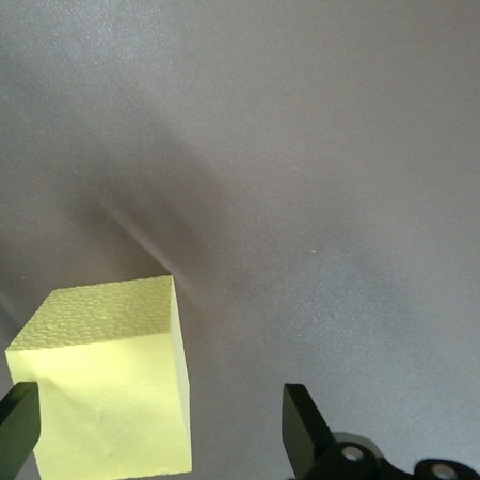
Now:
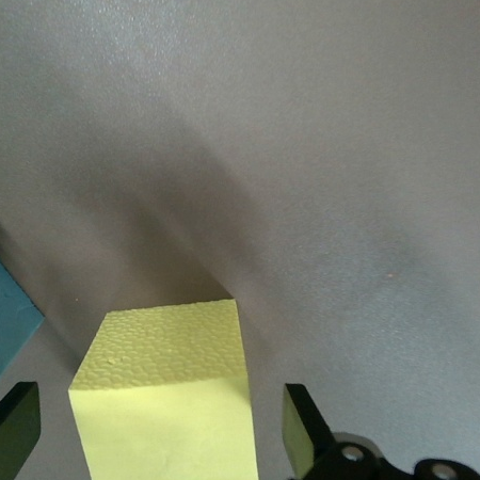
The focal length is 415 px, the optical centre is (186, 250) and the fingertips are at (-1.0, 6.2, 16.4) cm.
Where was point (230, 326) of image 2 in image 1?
[163, 296]
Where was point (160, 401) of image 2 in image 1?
[90, 358]
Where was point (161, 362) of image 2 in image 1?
[95, 326]
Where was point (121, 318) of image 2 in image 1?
[64, 294]
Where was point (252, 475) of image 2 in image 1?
[179, 429]
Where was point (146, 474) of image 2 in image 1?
[82, 431]
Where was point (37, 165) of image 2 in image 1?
out of view
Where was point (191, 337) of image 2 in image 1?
[126, 306]
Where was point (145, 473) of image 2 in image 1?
[81, 430]
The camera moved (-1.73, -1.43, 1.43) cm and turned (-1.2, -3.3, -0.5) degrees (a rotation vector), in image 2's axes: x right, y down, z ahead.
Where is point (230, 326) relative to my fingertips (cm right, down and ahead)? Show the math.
Same point in image 1: (163, 296)
Lens distortion: small
With the camera's turn undone = (163, 296) rotated by (1.2, 3.3, 0.5) degrees = (187, 287)
Parallax in x = 187 - 230 = -43 px
Pixels from centre = 187 - 186 = 1 px
Depth = (focal length * move right - pixels from centre * move ahead) / parallax = (415 * (-1.73) - 1 * 1.43) / (-43) = (-717.95 - 1.43) / (-43) = -719.38 / (-43) = 16.7 cm
Right of the camera = (x - centre x) * depth / focal length = (230 - 186) * 16.7 / 415 = 1.8 cm
Down from the camera = (y - centre y) * depth / focal length = (326 - 250) * 16.7 / 415 = 3.1 cm
Offset = (right, down, depth) - fingertips = (1.8, 3.1, 16.7) - (-1.0, 6.2, 16.4) = (2.8, -3.1, 0.3) cm
Would the fingertips close on that exact spot? no
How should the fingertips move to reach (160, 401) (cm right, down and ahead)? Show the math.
Same point in image 1: (90, 358)
Lens distortion: small
With the camera's turn undone = (90, 358) rotated by (1.2, 3.3, 0.5) degrees = (114, 347)
Parallax in y = 347 - 401 = -54 px
Pixels from centre = 347 - 250 = 97 px
Depth = (focal length * move down - pixels from centre * move ahead) / parallax = (415 * (-1.43) - 97 * 1.43) / (-54) = (-593.45 - 138.71) / (-54) = -732.16 / (-54) = 13.6 cm
Right of the camera = (x - centre x) * depth / focal length = (160 - 186) * 13.6 / 415 = -0.9 cm
Down from the camera = (y - centre y) * depth / focal length = (401 - 250) * 13.6 / 415 = 4.9 cm
Offset = (right, down, depth) - fingertips = (-0.9, 4.9, 13.6) - (-1.0, 6.2, 16.4) = (0.1, -1.3, -2.8) cm
Would the fingertips close on that exact spot? maybe
